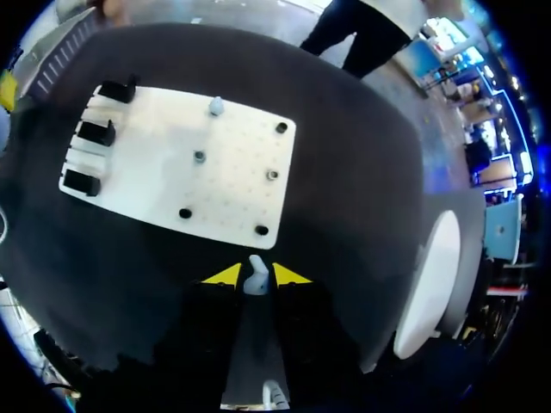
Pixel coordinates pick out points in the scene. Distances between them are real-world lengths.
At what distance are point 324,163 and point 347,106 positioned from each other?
12.5 cm

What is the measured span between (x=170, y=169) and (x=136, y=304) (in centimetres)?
16.8

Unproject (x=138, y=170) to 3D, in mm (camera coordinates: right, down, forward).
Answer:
(-137, -33, 162)

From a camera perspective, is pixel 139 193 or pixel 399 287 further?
pixel 399 287

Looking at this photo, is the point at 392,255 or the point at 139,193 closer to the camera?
the point at 139,193

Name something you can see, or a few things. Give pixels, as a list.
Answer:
- small pale earbud [256,280]

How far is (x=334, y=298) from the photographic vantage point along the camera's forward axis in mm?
222

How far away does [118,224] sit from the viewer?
0.155m

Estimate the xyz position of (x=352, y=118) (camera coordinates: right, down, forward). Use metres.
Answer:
(0.143, -0.135, 0.250)

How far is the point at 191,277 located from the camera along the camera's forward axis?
0.175 m

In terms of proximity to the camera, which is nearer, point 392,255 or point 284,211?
point 284,211

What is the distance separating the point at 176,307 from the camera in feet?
0.548

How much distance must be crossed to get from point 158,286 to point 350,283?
25.7cm

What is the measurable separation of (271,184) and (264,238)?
0.060m

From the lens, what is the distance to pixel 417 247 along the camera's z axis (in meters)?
0.285

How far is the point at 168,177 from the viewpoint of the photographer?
0.561 ft

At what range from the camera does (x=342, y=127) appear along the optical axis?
0.242m

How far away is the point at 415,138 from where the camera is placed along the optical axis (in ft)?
1.008
